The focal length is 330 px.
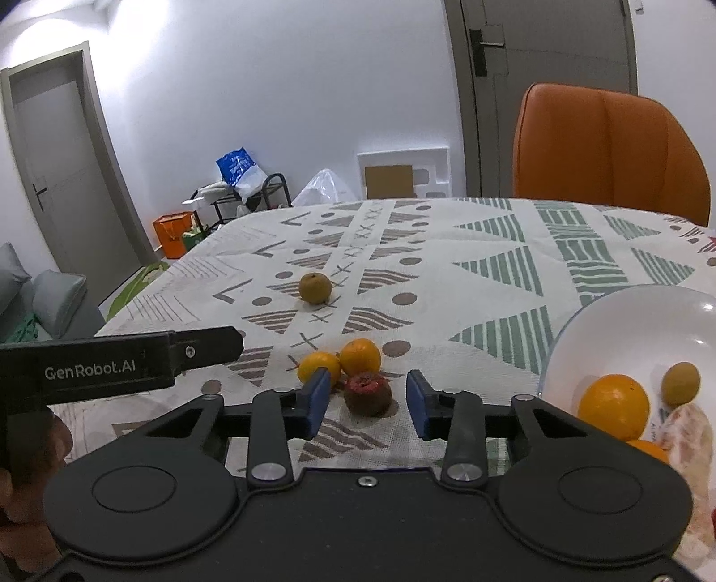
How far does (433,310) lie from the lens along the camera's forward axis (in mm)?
232

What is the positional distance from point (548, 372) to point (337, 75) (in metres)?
1.658

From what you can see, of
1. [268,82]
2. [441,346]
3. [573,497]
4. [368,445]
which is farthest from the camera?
[268,82]

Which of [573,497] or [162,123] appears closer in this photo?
[573,497]

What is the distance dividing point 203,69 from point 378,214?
190.4 centimetres

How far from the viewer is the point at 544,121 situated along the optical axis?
0.476 meters

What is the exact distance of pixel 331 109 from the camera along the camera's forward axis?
1.473 m

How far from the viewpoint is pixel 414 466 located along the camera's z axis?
0.147m

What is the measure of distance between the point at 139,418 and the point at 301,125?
66.65 inches

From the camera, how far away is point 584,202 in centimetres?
51.8

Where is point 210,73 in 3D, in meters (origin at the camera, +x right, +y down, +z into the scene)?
(-0.918, -1.290, 1.470)

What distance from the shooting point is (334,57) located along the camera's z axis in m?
1.305

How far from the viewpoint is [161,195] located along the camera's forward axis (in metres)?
2.105

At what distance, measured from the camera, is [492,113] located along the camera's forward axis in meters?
1.263

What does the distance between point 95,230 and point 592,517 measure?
277.4 centimetres

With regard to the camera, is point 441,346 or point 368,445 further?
point 441,346

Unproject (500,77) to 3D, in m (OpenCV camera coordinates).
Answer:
(0.582, -0.952, 1.151)

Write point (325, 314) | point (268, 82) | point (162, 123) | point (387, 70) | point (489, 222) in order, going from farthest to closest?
point (162, 123)
point (268, 82)
point (387, 70)
point (489, 222)
point (325, 314)

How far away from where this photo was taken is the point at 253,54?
4.478 feet

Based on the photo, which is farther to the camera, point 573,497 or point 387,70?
point 387,70

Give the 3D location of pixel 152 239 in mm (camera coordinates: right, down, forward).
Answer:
(-1753, -454, 2282)

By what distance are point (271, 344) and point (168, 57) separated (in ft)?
7.525

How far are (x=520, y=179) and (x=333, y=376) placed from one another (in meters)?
0.472
